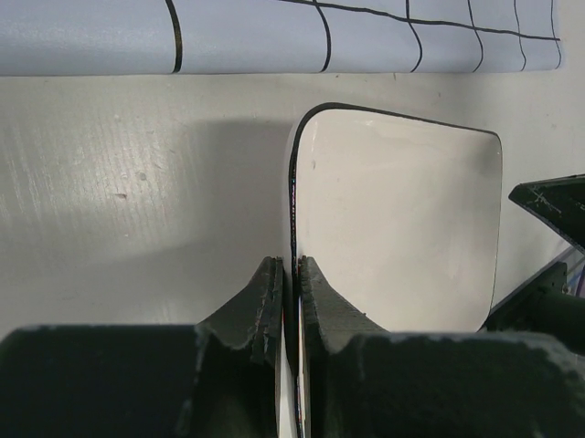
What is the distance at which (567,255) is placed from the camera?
477 mm

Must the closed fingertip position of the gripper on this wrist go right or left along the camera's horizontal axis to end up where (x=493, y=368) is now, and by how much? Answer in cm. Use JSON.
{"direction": "right", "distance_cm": 1.7}

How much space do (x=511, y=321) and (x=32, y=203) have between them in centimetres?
43.9

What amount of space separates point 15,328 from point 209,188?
3.66 inches

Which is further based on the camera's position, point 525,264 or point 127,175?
point 525,264

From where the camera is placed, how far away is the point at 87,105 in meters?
0.14

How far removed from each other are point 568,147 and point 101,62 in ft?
1.70

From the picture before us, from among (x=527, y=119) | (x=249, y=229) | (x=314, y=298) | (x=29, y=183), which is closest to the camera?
(x=314, y=298)

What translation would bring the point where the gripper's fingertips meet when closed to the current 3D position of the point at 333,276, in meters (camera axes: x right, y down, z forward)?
(0.020, 0.009, 0.032)

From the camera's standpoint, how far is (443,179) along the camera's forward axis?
256mm

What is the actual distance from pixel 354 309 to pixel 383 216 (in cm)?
13.1

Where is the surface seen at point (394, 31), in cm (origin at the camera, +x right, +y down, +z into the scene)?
(6.4, -12.1, 22.4)

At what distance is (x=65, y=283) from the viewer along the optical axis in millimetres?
140

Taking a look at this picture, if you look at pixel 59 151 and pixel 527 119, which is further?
pixel 527 119

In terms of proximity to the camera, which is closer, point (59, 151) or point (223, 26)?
point (59, 151)

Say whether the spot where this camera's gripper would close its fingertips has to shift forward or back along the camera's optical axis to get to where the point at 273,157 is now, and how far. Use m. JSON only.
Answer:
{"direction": "forward", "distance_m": 0.041}

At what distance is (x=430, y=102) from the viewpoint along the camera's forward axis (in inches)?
10.52

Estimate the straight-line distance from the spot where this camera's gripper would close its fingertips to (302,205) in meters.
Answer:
0.03

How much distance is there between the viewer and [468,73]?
0.29 m

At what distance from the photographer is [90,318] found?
0.15 meters

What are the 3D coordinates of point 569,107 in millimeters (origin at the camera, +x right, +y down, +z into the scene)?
(337, -141, 432)

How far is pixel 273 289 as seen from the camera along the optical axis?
0.11 meters

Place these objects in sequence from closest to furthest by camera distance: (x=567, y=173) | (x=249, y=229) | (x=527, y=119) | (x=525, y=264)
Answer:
(x=249, y=229) → (x=527, y=119) → (x=525, y=264) → (x=567, y=173)

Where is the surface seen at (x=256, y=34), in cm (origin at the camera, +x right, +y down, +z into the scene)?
(-1.7, -8.9, 16.8)

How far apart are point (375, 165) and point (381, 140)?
0.047 ft

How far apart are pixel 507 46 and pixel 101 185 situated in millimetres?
343

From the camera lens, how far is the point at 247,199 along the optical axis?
18.2 cm
